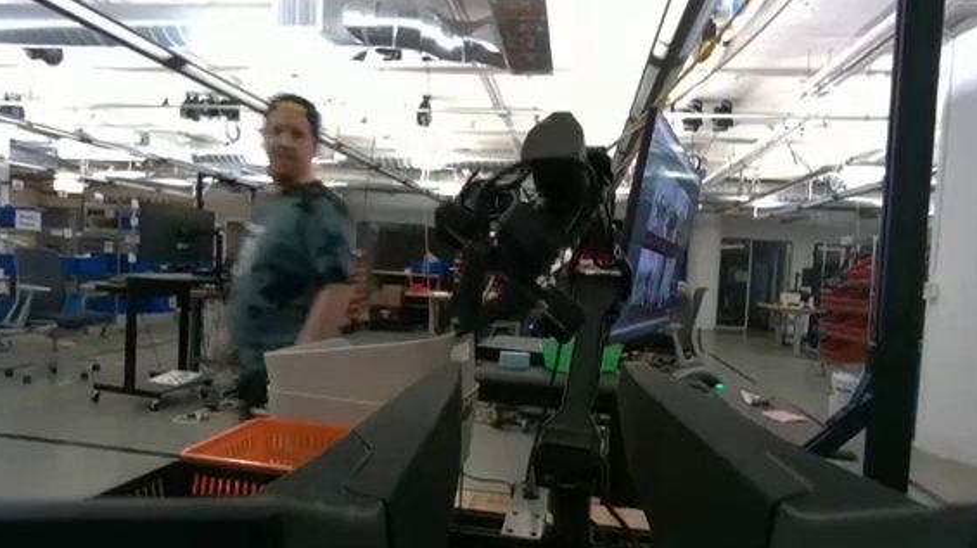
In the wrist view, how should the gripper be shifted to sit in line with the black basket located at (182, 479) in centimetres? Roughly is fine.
25 left / 22 down
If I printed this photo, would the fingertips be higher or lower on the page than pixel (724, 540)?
higher
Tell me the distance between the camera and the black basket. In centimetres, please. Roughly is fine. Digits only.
42
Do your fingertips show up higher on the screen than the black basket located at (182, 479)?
yes
